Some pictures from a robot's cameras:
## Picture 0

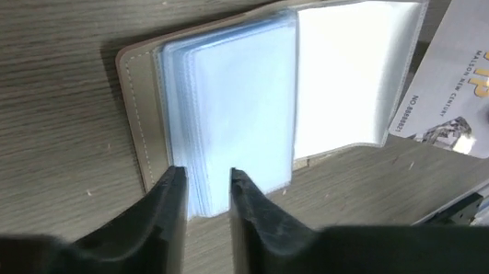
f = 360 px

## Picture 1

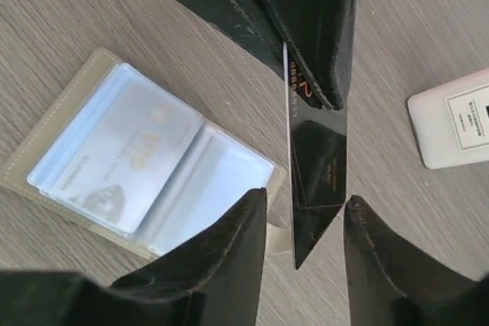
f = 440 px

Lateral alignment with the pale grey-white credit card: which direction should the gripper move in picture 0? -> Right
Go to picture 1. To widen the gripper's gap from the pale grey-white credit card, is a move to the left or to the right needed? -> Right
